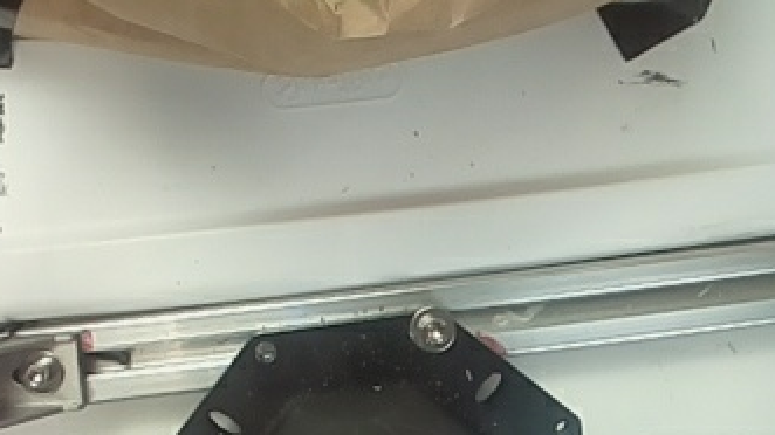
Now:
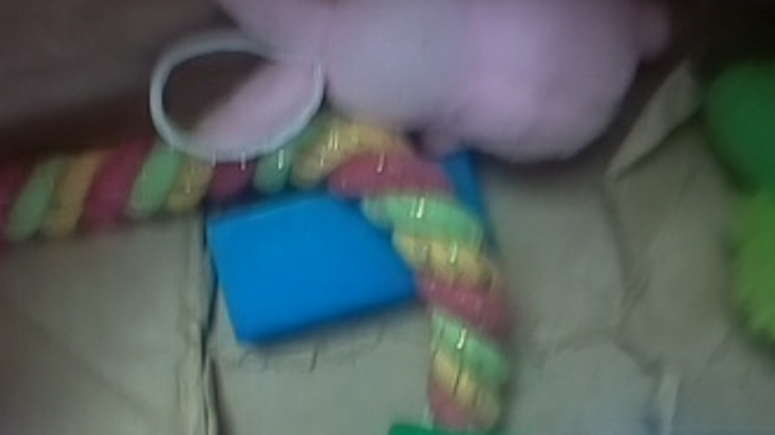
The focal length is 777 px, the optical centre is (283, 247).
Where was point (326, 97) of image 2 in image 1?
out of view
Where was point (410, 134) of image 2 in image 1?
out of view
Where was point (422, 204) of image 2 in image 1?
out of view
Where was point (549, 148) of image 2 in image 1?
out of view
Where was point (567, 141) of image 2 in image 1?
out of view
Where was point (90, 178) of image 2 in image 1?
out of view
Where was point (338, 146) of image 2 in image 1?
out of view
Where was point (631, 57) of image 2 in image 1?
out of view
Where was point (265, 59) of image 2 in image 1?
out of view
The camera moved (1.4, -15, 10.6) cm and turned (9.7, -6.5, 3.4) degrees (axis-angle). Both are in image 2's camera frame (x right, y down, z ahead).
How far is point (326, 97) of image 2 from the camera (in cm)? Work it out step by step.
In image 1: out of view, so can't triangulate
Estimated depth ≈ 15.6 cm
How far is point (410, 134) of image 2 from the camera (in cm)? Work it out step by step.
In image 1: out of view, so can't triangulate
Estimated depth ≈ 16.1 cm
